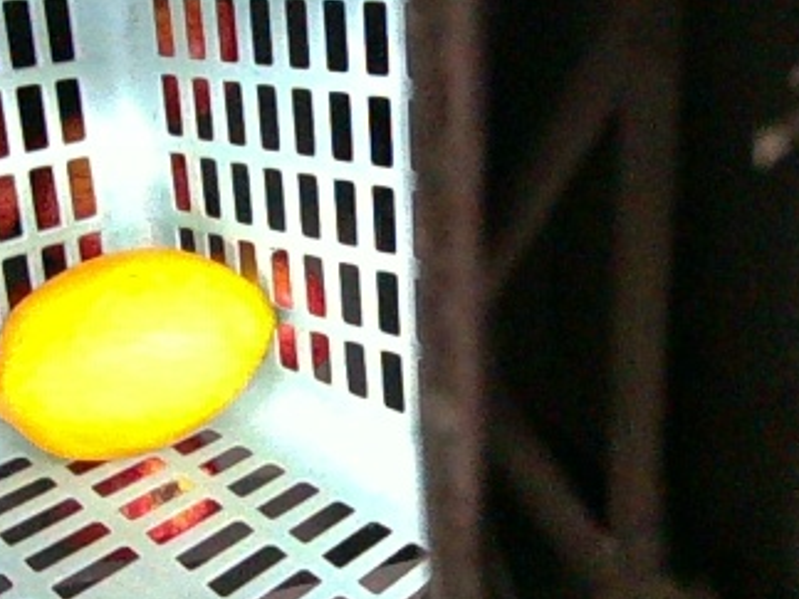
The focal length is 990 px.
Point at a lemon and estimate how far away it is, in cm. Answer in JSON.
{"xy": [139, 345], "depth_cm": 29.9}
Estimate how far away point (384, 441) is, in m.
0.311
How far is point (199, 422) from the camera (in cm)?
31.7
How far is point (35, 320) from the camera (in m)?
0.297
